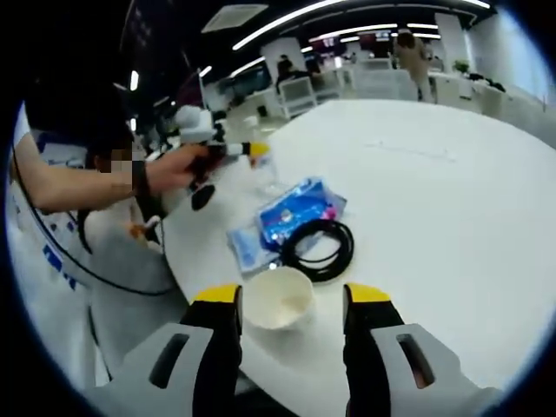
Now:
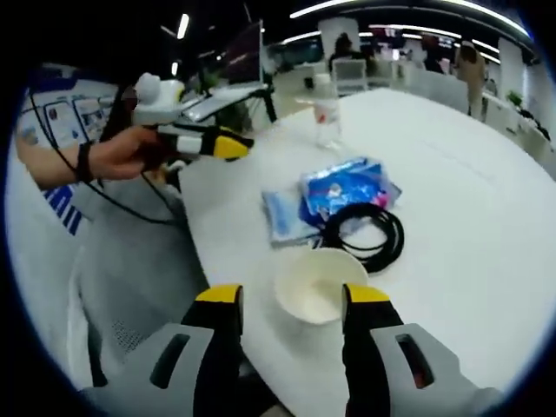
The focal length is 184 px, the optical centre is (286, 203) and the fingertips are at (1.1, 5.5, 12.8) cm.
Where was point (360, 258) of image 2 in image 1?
[318, 269]
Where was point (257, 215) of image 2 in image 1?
[227, 253]
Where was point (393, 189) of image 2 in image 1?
[339, 200]
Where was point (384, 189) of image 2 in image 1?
[330, 203]
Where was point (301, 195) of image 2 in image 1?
[258, 228]
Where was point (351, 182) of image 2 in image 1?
[299, 205]
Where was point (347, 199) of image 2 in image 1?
[299, 220]
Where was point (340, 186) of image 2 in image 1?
[290, 211]
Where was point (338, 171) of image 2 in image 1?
[285, 198]
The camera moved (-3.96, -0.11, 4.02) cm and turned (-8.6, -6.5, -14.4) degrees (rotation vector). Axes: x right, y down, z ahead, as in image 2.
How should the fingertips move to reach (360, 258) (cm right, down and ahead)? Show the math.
In image 1: (318, 269)
Lens distortion: too large to triangulate
Depth by eye: about 20.8 cm
Right of the camera: about 9.2 cm
Down from the camera: about 6.8 cm
From the fingertips = (right, down, depth) - fingertips = (9.2, 6.8, 20.8) - (1.1, 5.5, 12.8) = (8.1, 1.3, 8.0) cm
Would the fingertips close on that exact spot? no
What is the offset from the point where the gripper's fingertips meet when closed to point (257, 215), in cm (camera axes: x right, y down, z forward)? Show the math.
In image 1: (227, 253)
Lens distortion: too large to triangulate
Depth by eye: about 31.0 cm
Right of the camera = (x - centre x) * depth / focal length = (257 - 286) * 31.0 / 184 = -4.9 cm
Down from the camera = (y - centre y) * depth / focal length = (215 - 203) * 31.0 / 184 = 2.0 cm
From the fingertips = (right, down, depth) - fingertips = (-4.9, 2.0, 31.0) - (1.1, 5.5, 12.8) = (-6.0, -3.5, 18.2) cm
Would the fingertips close on that exact spot? no
